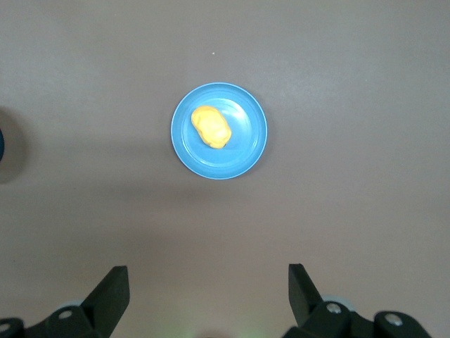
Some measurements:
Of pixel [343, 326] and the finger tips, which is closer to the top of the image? the finger tips
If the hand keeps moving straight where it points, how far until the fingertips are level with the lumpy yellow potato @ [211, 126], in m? ~0.37 metres
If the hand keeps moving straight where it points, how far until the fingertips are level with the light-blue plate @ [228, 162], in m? ~0.42 metres
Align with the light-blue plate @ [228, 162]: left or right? right
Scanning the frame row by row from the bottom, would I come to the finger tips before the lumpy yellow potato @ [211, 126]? yes
